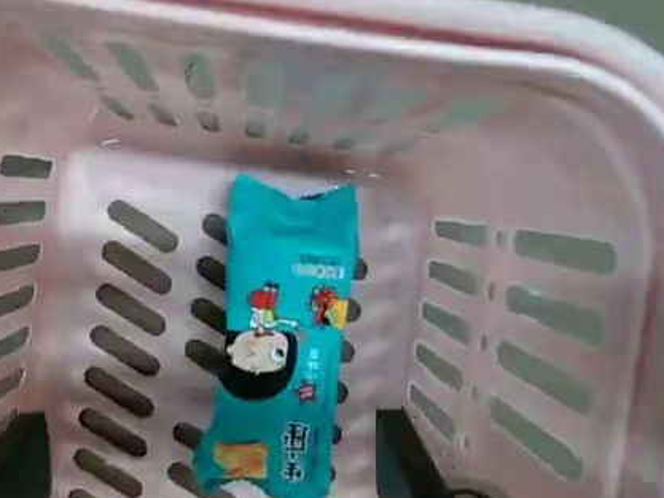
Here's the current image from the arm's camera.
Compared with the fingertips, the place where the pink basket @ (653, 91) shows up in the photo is higher.
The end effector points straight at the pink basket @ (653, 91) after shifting 0.084m to the right and 0.080m up.
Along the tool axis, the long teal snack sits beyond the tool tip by 0.076m.
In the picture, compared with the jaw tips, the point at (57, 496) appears lower.
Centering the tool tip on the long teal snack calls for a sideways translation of 0.021m to the right.
